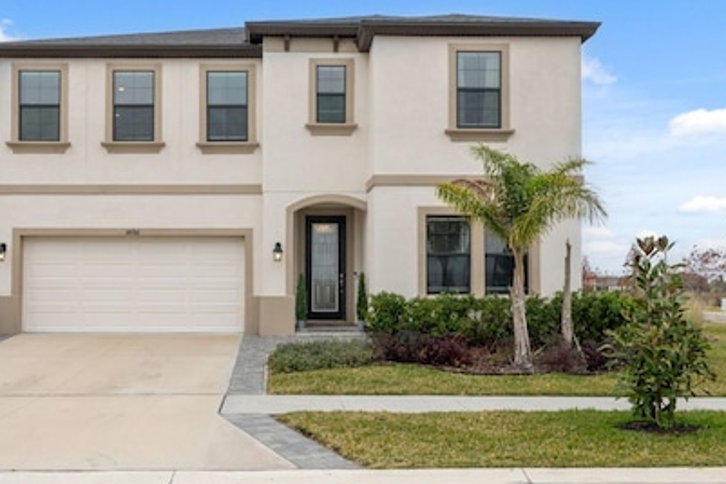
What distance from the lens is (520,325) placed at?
12.3 m

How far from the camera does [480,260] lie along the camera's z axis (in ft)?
50.8

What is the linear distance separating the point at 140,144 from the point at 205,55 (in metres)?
2.46

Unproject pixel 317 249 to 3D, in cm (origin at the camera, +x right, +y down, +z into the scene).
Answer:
(-108, 17, 1736)

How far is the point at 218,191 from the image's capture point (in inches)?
641

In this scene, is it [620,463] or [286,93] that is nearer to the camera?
[620,463]

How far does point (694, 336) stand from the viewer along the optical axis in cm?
797

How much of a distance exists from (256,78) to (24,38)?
18.5 feet

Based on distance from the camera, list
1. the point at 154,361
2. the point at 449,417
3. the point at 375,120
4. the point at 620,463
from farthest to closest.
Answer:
the point at 375,120
the point at 154,361
the point at 449,417
the point at 620,463

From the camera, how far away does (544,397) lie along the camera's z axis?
33.5ft

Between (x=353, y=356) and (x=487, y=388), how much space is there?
2.54 metres

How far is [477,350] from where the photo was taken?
1324cm

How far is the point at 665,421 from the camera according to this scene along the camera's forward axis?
26.5 feet

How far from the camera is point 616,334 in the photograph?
8.17 m

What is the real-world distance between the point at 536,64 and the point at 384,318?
246 inches

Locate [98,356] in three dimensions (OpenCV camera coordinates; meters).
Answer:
(-4.86, 2.10, 13.13)

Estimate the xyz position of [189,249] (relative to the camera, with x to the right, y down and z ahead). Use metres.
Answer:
(-3.93, 0.16, 16.41)

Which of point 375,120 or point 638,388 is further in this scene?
point 375,120

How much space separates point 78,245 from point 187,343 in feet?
12.3

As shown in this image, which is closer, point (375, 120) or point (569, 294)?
point (569, 294)

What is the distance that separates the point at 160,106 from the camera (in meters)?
16.3

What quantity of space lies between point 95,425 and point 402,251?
837 cm

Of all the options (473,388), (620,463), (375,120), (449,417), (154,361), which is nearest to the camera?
(620,463)
